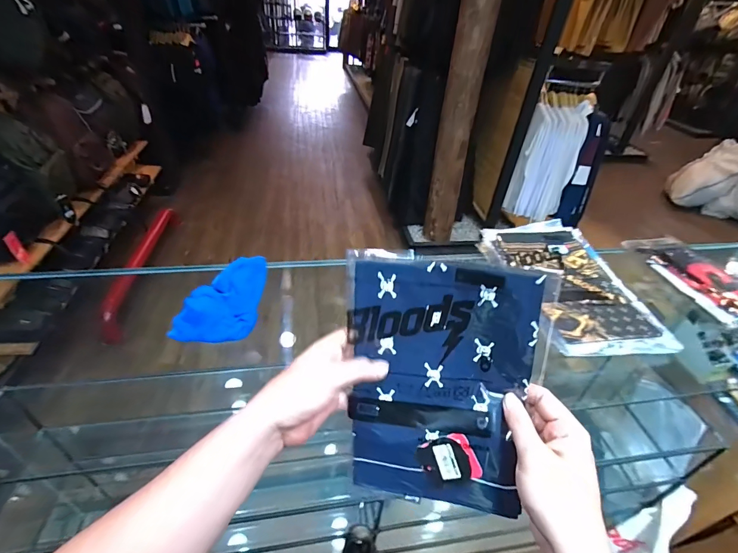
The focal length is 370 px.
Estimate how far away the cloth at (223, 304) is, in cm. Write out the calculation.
Edges: (167, 335), (264, 258)
Physical span ≈ 22.5 cm
Span in the image = √((264 − 167)² + (335 − 258)²) = 124 px
Distance = focal length × physical span ÷ span in the image = 370 × 22.5 ÷ 124 = 67.1 cm
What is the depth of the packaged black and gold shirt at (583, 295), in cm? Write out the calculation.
Edges: (482, 231), (682, 348)
Physical span ≈ 45.4 cm
Span in the image = √((682 − 482)² + (348 − 231)²) = 232 px
Distance = focal length × physical span ÷ span in the image = 370 × 45.4 ÷ 232 = 72.4 cm
